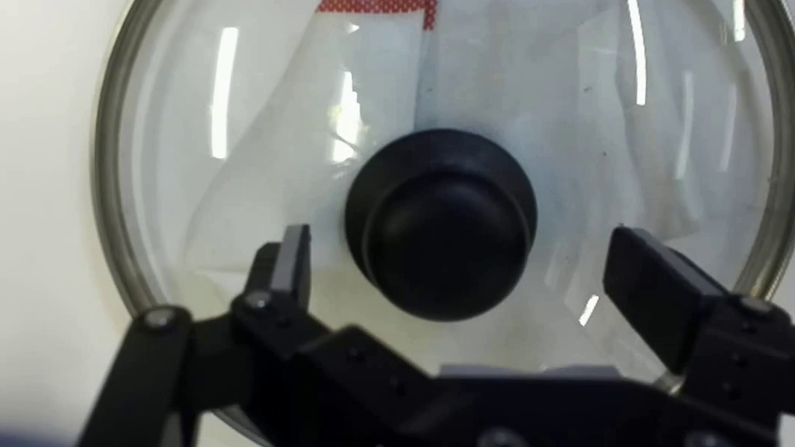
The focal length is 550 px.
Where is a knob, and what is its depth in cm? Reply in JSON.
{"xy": [446, 236], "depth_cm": 17.7}
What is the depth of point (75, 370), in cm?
25.2
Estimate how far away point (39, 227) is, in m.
0.24
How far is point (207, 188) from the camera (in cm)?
22.0
